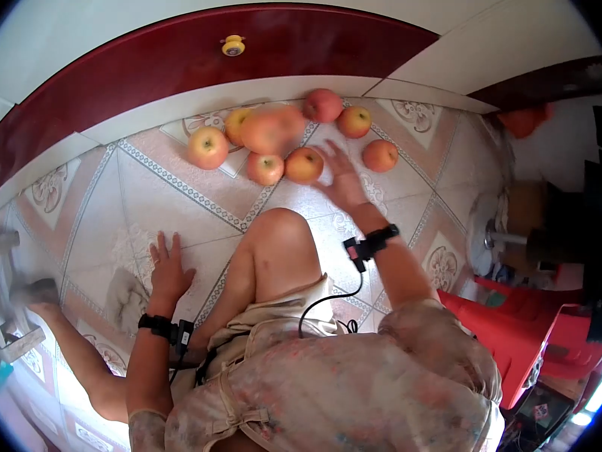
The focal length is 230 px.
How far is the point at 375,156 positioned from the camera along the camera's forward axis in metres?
0.544

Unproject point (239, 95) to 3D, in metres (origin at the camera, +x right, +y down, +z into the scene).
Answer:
(-0.139, -0.296, 0.456)

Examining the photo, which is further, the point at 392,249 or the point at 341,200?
the point at 341,200

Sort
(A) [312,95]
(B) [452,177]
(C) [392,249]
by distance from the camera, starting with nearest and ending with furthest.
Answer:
(C) [392,249] → (A) [312,95] → (B) [452,177]

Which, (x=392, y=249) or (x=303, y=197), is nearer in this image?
(x=392, y=249)

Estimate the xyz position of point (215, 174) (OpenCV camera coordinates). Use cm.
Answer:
(-20.0, -12.1, 50.7)

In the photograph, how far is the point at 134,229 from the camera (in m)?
0.467

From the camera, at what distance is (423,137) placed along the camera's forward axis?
25.95 inches

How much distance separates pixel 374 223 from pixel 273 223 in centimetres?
18.6

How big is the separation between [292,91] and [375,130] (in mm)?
266

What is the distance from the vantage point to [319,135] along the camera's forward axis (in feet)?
1.814

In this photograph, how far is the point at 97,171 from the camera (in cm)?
42.0

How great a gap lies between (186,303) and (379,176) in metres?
0.627

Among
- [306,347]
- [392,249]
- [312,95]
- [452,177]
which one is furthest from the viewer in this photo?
[452,177]

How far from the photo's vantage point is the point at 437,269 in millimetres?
710

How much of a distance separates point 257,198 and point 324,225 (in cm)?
18.1

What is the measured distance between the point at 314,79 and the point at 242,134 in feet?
0.743

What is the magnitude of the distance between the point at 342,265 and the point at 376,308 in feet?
0.625

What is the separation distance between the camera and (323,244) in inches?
23.05

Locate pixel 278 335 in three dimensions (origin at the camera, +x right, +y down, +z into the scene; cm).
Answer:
(-3.8, 19.0, 36.9)

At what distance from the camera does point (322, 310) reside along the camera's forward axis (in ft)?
1.549

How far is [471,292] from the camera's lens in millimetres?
777
